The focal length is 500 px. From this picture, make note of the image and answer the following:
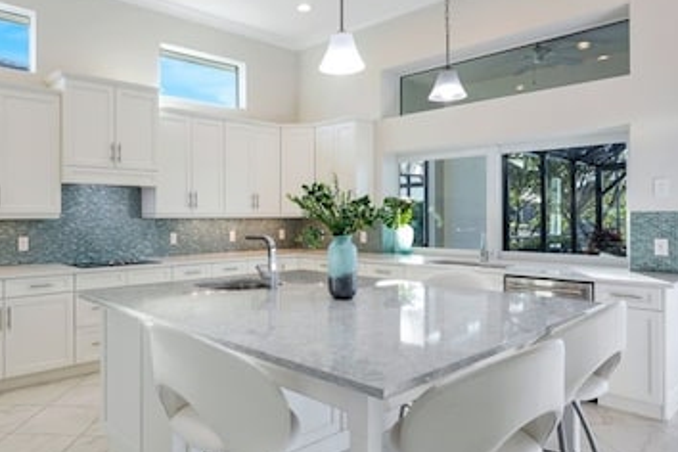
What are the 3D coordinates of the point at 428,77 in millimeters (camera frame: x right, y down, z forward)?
(869, -1548, 5475)

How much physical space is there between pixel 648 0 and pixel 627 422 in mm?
2890

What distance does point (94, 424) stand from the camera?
2.94 metres

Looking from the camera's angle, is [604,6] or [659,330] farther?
[604,6]

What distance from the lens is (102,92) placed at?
4040mm

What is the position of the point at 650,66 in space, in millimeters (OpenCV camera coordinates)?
(2140, -1129, 3967)

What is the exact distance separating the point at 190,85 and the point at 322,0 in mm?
1614

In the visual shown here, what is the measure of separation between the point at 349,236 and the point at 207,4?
12.2 feet

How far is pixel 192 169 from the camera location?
15.9 ft

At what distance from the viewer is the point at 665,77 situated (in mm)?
3903

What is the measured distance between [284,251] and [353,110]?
1.79 meters

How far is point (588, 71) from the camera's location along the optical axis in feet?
14.4

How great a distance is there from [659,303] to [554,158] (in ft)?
5.36

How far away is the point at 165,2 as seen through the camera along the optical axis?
4.77 metres

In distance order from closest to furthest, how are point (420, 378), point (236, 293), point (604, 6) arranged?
point (420, 378)
point (236, 293)
point (604, 6)

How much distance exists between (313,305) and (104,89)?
123 inches

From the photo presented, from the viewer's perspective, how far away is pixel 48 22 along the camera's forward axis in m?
4.03

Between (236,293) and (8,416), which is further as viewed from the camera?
(8,416)

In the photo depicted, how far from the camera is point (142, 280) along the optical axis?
404cm

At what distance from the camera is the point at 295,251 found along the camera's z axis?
228 inches

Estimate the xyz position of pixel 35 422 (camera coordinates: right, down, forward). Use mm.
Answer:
(-1925, 1244, 2896)

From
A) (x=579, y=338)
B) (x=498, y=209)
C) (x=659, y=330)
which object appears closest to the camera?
(x=579, y=338)

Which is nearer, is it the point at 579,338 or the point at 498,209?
the point at 579,338
